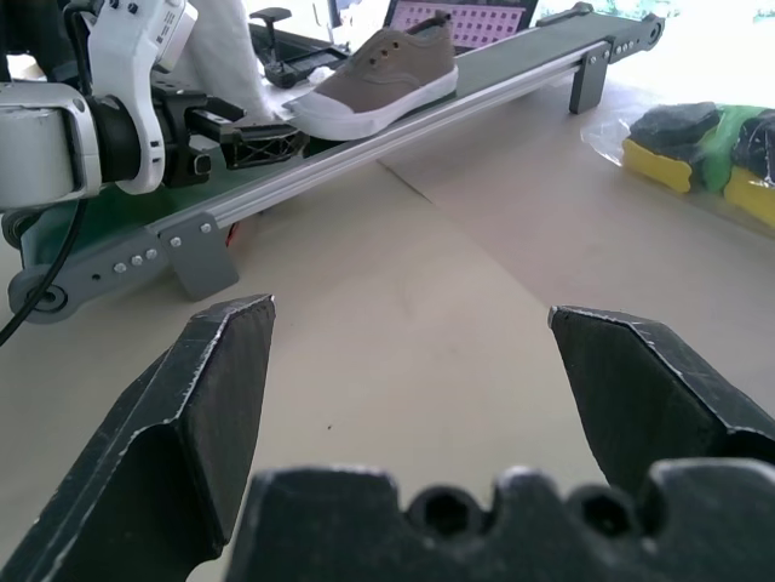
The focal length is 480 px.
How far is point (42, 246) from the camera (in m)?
0.318
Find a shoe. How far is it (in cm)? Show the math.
Position in the image: (402, 72)
Edge pixels: (359, 50), (395, 119)
Size in pixels = sqrt((395 - 359)^2 + (119 - 50)^2) = 78 px
Real size: about 5.7 cm
Depth = focal length * real size / size in pixels = 480 * 5.7 / 78 = 35.1 cm
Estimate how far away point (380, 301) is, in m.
0.337
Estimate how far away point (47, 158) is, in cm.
23.7
